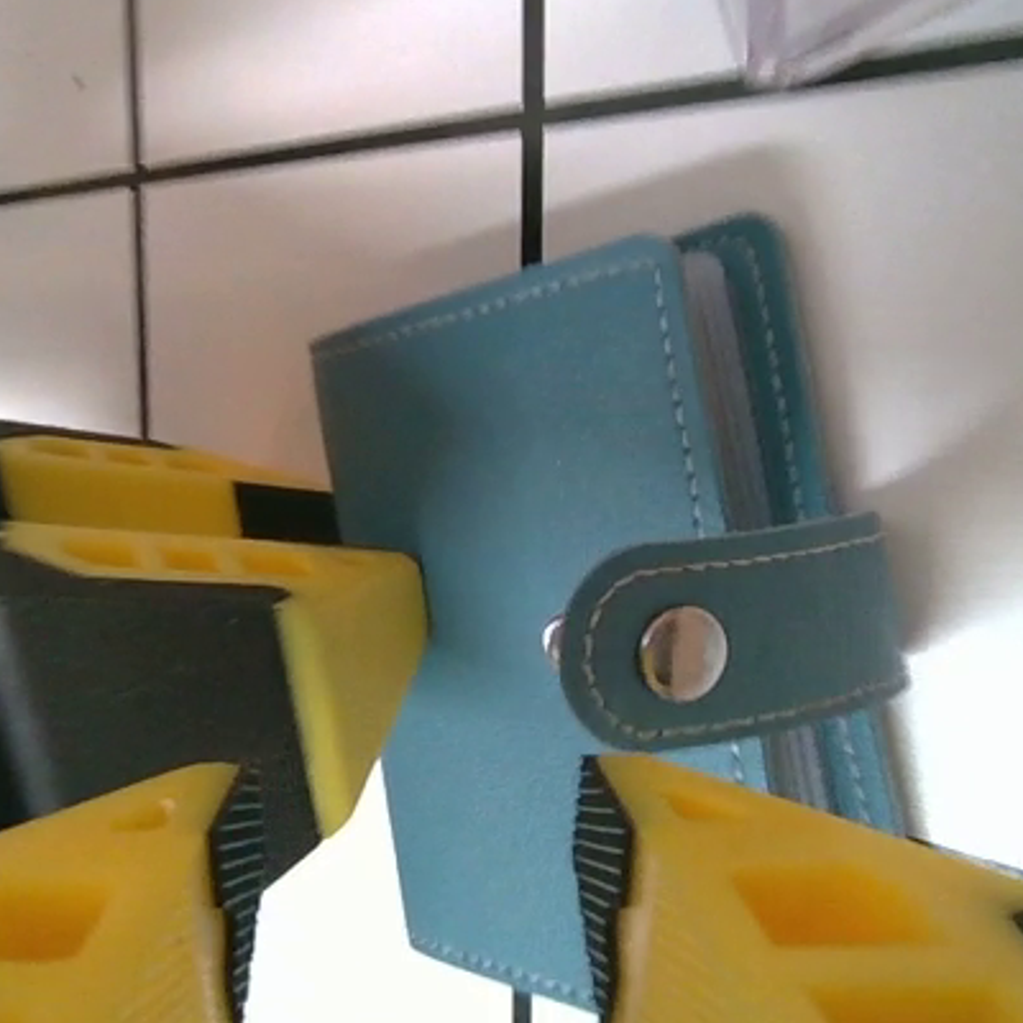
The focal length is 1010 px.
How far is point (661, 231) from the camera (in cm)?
14.5
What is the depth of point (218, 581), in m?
0.127
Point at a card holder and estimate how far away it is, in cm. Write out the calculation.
Location: (586, 441)
Opposite edges: (428, 651), (887, 573)
Size in pixels = √((887 - 428)² + (651 - 573)²) = 466 px
Physical size ≈ 6.7 cm
Distance from the camera = focal length · physical size / size in pixels = 1010 · 6.7 / 466 = 14.5 cm
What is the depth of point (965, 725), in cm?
12.6
